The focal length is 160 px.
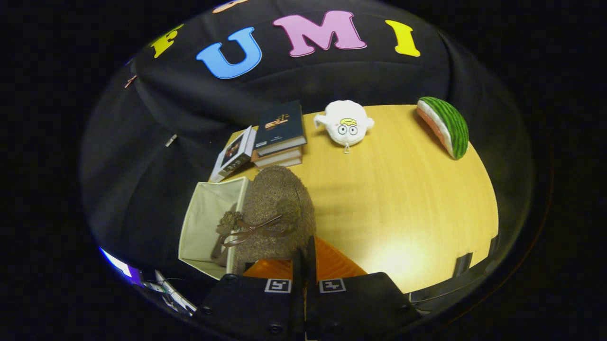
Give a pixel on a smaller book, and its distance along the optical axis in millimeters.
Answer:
(233,154), 529 millimeters

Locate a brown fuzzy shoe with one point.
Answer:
(278,203)

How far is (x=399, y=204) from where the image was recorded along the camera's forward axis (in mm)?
342

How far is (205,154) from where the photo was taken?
3.013 feet

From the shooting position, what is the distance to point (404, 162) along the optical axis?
1.320 ft

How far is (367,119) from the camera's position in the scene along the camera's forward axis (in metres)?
0.451

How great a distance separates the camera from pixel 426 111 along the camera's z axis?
0.368 metres

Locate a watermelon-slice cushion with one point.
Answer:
(447, 125)

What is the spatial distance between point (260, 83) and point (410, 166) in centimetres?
75.6

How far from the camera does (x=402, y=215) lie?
323 millimetres

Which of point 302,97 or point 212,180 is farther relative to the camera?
point 302,97

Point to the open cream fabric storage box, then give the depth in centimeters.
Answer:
(204,222), 35.5 centimeters

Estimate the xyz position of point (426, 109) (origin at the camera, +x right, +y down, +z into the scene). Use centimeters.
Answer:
(40.2, -26.3, 36.6)

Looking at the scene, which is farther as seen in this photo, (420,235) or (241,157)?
(241,157)

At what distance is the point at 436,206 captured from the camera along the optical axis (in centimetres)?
29.5

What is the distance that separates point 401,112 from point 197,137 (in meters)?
1.193

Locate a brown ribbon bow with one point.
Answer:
(251,231)

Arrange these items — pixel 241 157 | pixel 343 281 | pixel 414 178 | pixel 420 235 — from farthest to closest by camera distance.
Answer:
pixel 241 157
pixel 414 178
pixel 420 235
pixel 343 281

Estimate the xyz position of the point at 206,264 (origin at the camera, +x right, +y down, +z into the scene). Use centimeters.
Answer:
(-27.2, 26.9, 28.2)

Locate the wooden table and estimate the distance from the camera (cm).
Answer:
(403, 203), 33.8 cm

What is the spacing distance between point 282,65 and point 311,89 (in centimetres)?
20.1

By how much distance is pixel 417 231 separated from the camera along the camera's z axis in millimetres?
284

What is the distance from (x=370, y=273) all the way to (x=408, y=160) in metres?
0.374
